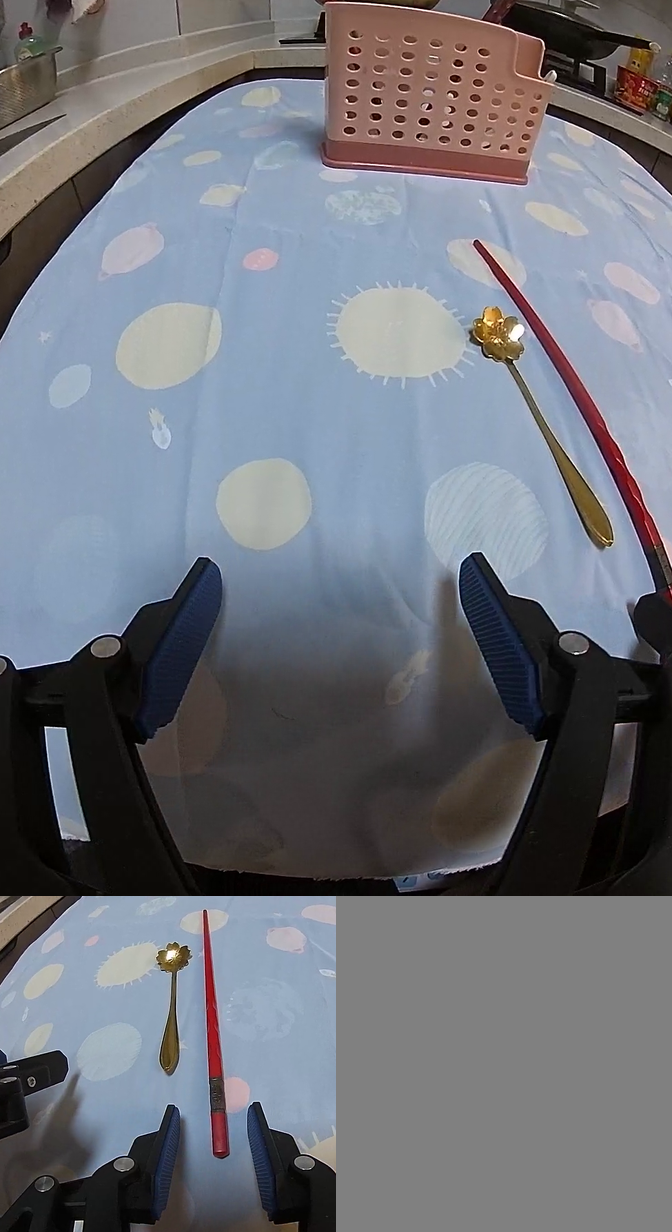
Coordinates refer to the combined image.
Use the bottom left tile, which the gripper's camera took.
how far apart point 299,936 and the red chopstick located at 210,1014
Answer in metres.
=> I'd say 0.111 m.
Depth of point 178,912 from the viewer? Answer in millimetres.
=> 259 mm, roughly.
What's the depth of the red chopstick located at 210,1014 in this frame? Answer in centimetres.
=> The camera is 16.2 cm from the red chopstick located at 210,1014.
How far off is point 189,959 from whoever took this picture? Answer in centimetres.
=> I'd say 20.5 cm.
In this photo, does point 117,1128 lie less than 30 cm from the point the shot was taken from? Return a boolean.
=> True
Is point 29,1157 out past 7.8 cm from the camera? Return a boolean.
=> True
